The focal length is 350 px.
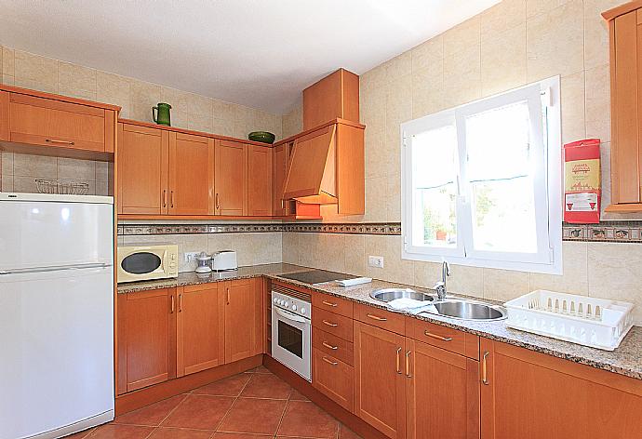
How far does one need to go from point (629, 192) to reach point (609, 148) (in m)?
0.36

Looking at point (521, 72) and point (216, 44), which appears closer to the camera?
point (521, 72)

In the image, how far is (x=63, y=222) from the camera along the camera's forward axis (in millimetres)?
2324

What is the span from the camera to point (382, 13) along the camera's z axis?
7.48 ft

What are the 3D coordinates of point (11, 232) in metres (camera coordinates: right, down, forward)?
(-1.88, 0.08, 2.15)

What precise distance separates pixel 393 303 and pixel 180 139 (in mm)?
2375

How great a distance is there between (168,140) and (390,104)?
1956 millimetres

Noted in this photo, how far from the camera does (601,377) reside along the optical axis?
4.25ft

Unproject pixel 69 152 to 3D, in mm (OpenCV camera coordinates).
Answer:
(-1849, -496, 2600)

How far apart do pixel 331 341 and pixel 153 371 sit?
4.74 feet

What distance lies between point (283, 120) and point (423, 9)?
2.37 metres

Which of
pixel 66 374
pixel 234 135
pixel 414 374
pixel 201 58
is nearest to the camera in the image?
pixel 414 374

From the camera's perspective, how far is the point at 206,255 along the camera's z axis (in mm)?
3619

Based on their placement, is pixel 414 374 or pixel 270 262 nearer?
pixel 414 374

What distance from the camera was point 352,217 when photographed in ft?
10.7

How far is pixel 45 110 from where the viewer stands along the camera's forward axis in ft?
7.81

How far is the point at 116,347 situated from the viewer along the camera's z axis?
8.43ft

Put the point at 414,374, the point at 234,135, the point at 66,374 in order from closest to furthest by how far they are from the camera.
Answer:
1. the point at 414,374
2. the point at 66,374
3. the point at 234,135

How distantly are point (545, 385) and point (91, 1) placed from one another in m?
3.11

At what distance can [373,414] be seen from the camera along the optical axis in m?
2.22

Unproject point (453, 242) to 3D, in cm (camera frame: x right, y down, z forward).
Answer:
(93, 16, 248)

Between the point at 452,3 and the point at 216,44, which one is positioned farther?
the point at 216,44

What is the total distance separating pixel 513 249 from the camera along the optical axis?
2.14 metres
